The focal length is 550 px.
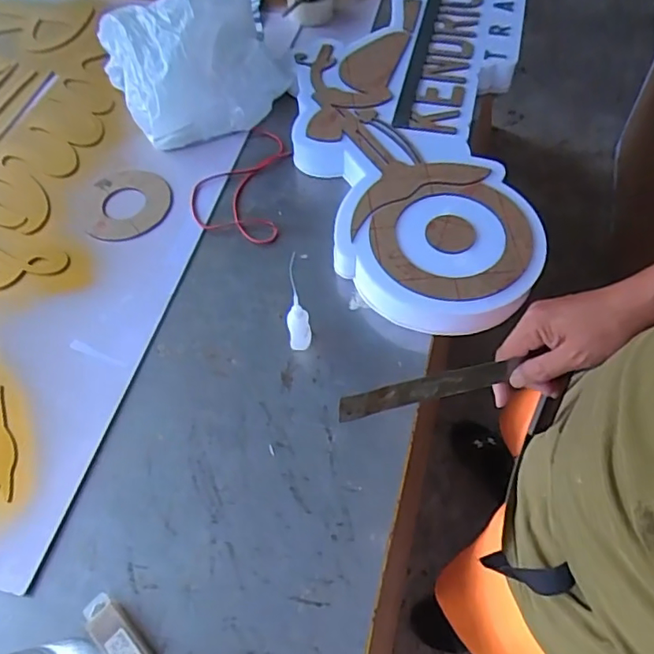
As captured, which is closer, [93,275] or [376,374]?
[376,374]

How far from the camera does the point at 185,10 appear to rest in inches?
38.69

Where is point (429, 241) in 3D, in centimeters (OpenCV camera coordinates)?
(15.3, -12.7, 81.8)

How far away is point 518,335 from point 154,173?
740mm

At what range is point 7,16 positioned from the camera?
1.27 metres

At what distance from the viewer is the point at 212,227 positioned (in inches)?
35.97

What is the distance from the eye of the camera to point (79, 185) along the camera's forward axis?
3.199 ft

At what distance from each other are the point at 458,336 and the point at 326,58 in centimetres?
61.6

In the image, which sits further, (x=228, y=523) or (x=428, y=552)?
(x=428, y=552)

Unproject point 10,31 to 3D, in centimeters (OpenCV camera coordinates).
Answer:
(-73.0, -68.1, 126.7)

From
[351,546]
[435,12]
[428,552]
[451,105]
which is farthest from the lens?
[428,552]

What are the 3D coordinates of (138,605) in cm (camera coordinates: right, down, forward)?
(-21.5, 31.8, 62.7)

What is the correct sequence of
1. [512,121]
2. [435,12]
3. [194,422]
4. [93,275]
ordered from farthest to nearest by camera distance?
[512,121] → [435,12] → [93,275] → [194,422]

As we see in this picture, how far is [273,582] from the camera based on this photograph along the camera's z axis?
0.63m

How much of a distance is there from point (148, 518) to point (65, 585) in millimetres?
114

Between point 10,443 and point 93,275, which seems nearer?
point 10,443

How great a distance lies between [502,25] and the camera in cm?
113.6

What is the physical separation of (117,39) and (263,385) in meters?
0.72

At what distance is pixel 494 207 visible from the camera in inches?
33.60

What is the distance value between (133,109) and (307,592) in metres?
0.87

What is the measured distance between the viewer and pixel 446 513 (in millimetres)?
1386

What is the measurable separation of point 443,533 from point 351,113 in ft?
3.29

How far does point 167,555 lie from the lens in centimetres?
65.4
